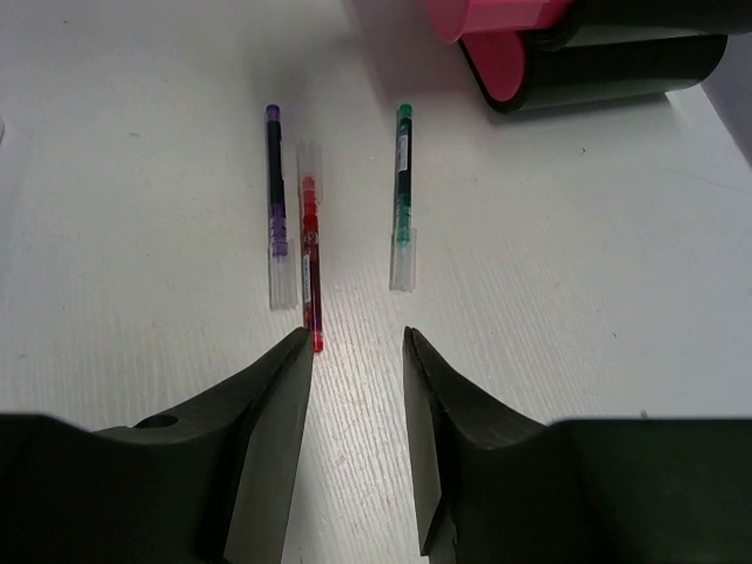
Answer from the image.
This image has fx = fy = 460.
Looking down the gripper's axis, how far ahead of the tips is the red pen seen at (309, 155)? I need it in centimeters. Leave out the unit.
18.3
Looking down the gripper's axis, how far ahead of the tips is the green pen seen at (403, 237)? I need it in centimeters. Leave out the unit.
13.4
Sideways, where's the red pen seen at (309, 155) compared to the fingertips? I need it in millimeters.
40 to the left
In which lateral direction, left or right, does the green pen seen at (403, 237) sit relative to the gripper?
right
